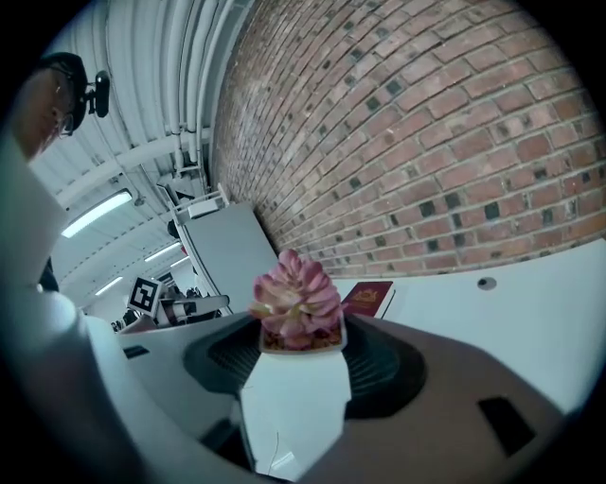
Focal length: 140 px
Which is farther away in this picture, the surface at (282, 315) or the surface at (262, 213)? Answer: surface at (262, 213)
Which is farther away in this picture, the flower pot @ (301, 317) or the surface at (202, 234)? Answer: surface at (202, 234)
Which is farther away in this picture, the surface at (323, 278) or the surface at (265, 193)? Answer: surface at (265, 193)
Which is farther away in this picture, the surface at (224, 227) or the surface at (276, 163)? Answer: surface at (224, 227)
